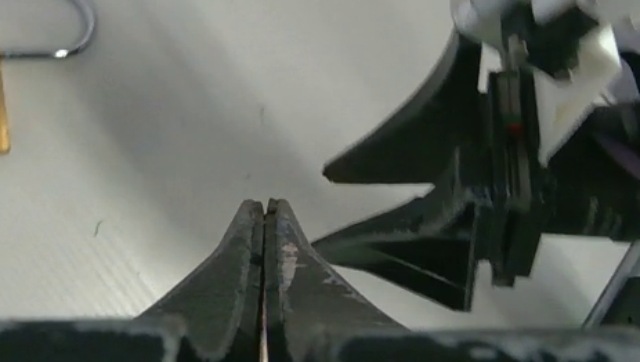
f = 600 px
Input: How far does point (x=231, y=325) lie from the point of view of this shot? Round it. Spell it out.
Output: Seven centimetres
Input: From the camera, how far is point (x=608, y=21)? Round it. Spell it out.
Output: Eighteen centimetres
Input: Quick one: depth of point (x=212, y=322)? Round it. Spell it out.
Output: Eight centimetres
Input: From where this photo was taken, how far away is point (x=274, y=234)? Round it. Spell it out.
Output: Twelve centimetres
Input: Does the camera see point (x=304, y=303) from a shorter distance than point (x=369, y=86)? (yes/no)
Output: Yes
